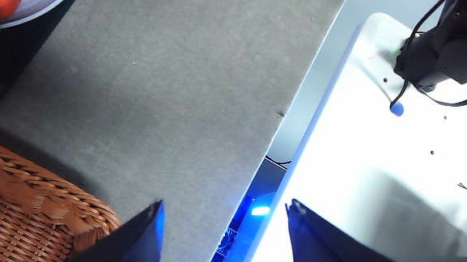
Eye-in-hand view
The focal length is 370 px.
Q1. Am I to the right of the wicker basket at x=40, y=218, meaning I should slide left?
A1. yes

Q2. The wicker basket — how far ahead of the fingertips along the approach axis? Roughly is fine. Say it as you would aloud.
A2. seven inches

